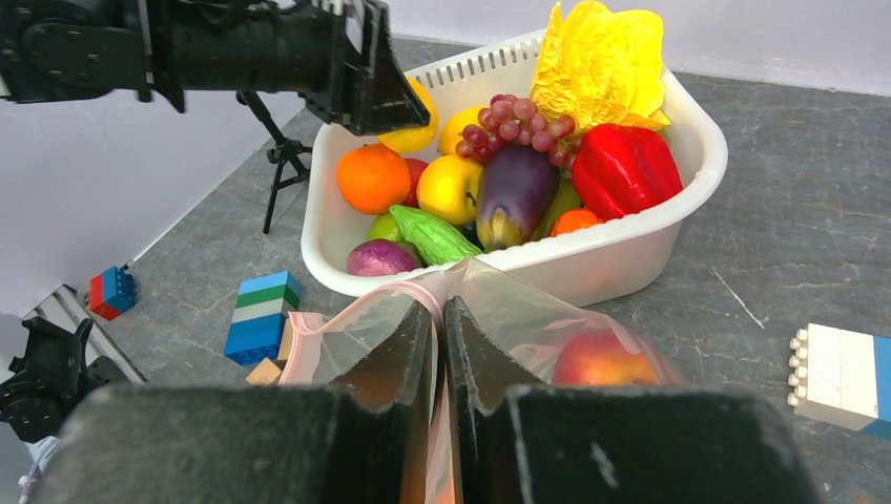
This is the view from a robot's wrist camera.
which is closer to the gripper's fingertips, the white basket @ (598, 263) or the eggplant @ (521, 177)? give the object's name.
the white basket
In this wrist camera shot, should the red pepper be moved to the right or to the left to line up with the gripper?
left
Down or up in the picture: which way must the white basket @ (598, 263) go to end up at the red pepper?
up
